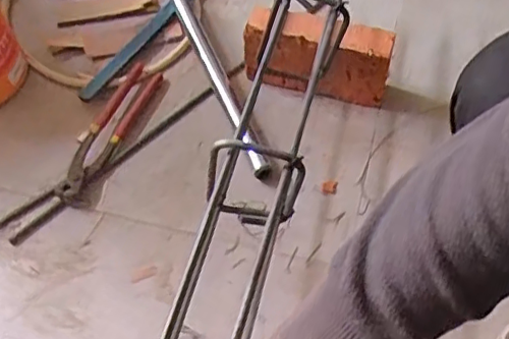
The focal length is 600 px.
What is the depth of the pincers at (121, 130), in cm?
77.4
